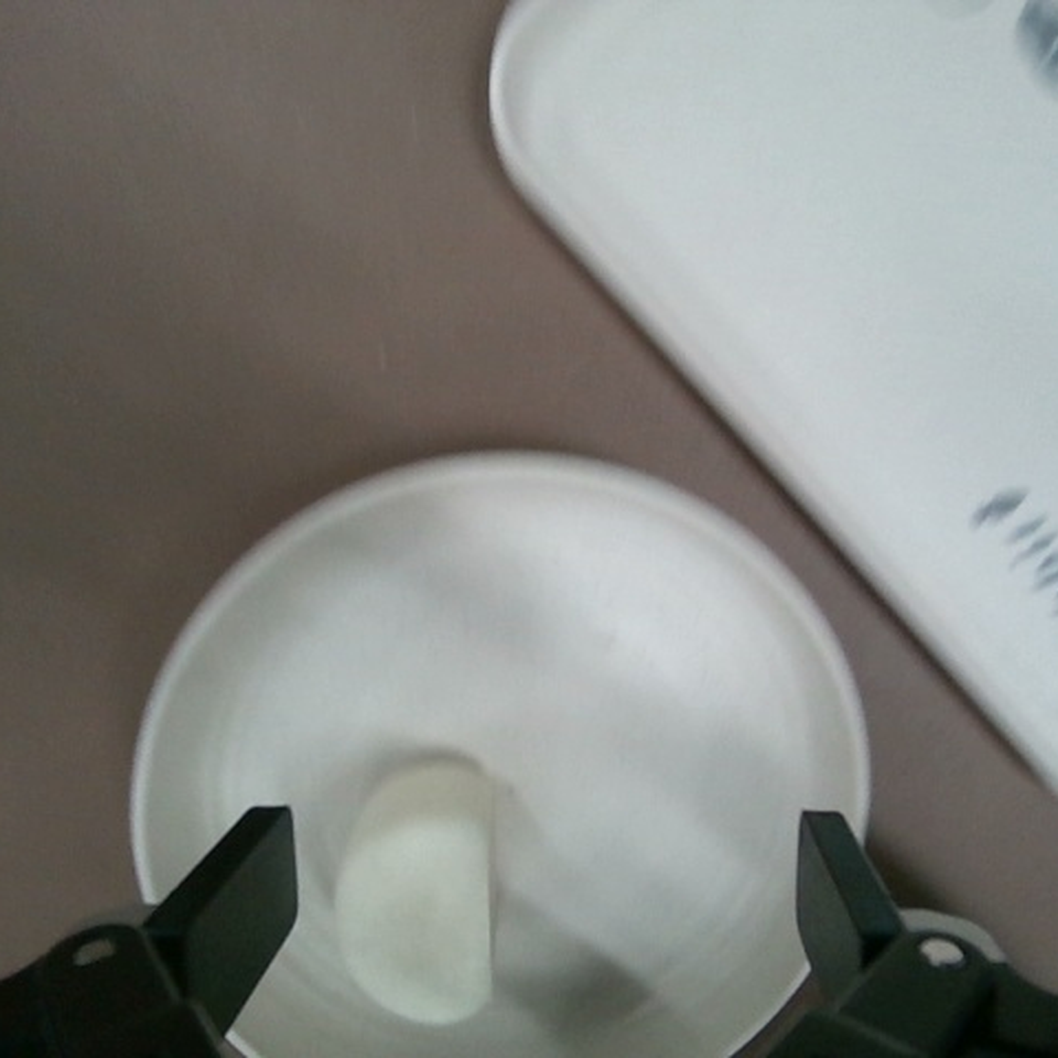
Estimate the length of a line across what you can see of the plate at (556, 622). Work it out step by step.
True size ≈ 19.8 cm
Edges: (137, 756), (865, 756)
Size in the image = 865 - 137 = 728 px
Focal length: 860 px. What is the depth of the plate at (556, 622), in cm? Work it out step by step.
Distance = focal length · true size / size in the image = 860 · 19.8 / 728 = 23.4 cm
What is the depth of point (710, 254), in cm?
22.4
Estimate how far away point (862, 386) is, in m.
0.24
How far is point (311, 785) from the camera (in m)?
0.24
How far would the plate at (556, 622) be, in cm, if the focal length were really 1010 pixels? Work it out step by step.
Distance = focal length · true size / size in the image = 1010 · 19.8 / 728 = 27.5 cm
